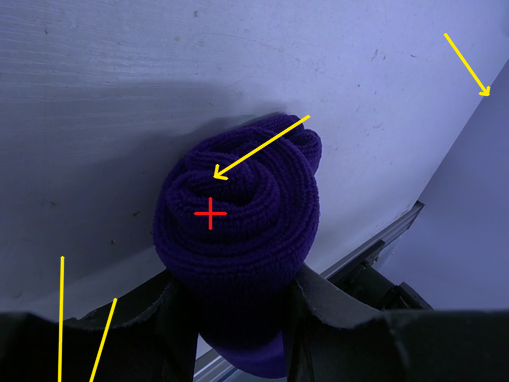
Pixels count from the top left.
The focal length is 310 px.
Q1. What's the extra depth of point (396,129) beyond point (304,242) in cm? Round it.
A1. About 20 centimetres.

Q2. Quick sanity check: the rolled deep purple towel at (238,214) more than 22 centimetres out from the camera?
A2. no

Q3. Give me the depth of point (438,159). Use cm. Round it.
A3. The camera is 55 centimetres from point (438,159).

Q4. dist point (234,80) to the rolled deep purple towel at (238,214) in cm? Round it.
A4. Estimated: 6 centimetres.

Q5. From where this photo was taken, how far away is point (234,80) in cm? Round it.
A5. About 13 centimetres.

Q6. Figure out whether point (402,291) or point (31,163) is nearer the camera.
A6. Point (31,163) is the nearer one.

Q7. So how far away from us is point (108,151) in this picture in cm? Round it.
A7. It's about 11 centimetres away.

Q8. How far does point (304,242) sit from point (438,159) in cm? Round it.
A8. About 55 centimetres, straight-line.

